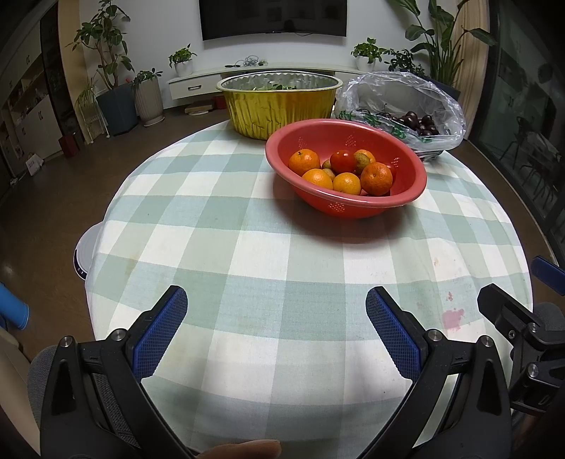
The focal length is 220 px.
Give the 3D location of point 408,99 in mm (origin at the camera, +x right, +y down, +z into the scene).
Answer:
(290, -280, 351)

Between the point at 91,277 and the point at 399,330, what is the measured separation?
307 millimetres

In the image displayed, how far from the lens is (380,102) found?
377 millimetres

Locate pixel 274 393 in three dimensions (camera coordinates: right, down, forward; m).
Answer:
(-0.001, 0.124, 0.127)

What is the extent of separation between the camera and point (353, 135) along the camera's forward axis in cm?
30.3

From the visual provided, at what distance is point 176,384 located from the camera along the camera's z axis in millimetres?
128

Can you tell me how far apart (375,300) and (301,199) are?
18.4 cm

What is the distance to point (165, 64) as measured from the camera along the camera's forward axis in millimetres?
1496

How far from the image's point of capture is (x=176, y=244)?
0.224 metres

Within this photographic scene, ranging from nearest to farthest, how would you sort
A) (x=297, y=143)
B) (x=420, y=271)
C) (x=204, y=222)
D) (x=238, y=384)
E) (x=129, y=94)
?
1. (x=238, y=384)
2. (x=420, y=271)
3. (x=204, y=222)
4. (x=297, y=143)
5. (x=129, y=94)

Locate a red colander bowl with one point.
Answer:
(406, 190)

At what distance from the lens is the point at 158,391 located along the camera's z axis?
0.121m

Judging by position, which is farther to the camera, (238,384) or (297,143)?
(297,143)

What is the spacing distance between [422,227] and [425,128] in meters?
0.281

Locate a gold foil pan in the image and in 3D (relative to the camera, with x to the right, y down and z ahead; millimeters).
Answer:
(279, 106), at (6, -193, 311)

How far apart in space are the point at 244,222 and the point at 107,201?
1.327 m

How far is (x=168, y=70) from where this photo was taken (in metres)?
1.554

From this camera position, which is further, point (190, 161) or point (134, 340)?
point (190, 161)

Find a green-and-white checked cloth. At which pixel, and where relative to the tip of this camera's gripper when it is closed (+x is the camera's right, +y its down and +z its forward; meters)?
[219, 226], offset (-0.063, -0.036, 0.110)

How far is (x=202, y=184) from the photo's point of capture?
29.4 cm
